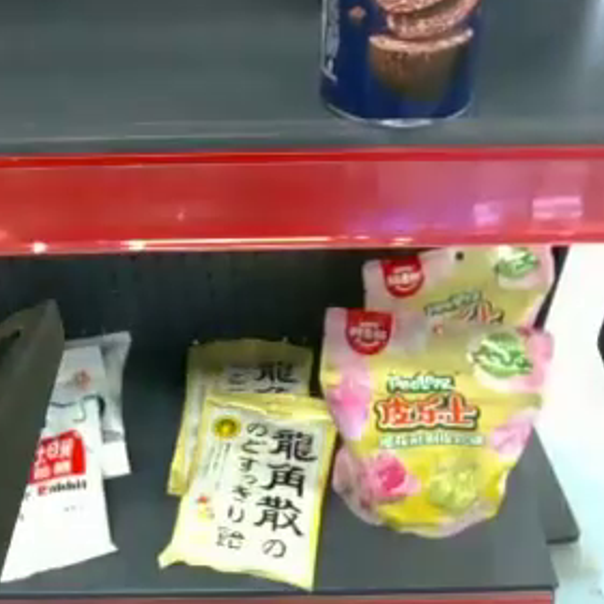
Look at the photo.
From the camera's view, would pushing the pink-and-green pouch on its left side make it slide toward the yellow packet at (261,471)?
no
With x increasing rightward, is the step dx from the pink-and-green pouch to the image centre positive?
no
